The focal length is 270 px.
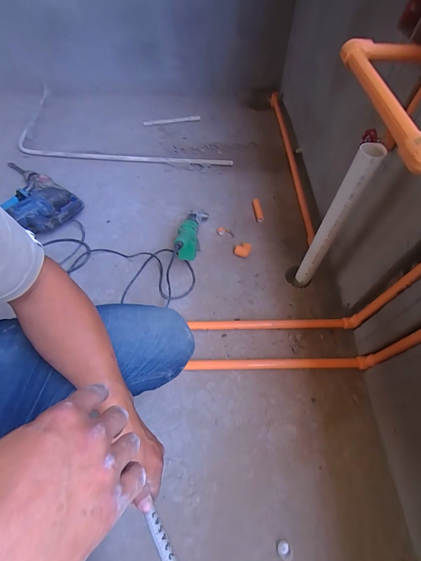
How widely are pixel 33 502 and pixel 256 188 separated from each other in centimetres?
115.3

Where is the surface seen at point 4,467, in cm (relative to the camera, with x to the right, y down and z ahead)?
(-12.1, 11.0, 15.9)

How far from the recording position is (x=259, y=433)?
67.6cm

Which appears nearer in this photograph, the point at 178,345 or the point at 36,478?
the point at 36,478

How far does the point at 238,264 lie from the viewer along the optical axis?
0.949 m

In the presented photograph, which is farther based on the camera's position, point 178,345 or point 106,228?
point 106,228

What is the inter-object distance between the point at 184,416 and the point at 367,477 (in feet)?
1.467

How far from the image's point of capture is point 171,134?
54.15 inches

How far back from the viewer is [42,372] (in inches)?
16.36

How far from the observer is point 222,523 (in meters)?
0.580

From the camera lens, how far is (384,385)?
2.150 ft

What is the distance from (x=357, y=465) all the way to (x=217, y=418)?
13.49 inches

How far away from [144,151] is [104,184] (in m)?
0.263

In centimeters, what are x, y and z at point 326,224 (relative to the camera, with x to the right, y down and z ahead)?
(29.5, -14.4, 68.8)

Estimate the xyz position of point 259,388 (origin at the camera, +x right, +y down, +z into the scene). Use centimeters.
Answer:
(13.3, 29.2, 73.1)

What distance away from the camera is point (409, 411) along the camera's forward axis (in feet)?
1.920

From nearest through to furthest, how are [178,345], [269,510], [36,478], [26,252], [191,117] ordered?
[36,478] < [26,252] < [178,345] < [269,510] < [191,117]

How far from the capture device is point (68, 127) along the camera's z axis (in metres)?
1.459

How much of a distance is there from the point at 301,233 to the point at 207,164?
0.531 metres

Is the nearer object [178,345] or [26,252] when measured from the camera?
[26,252]

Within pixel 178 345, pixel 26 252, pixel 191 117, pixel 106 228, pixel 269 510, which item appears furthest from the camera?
pixel 191 117

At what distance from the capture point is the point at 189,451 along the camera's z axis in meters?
0.658

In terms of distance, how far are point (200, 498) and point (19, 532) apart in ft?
1.951
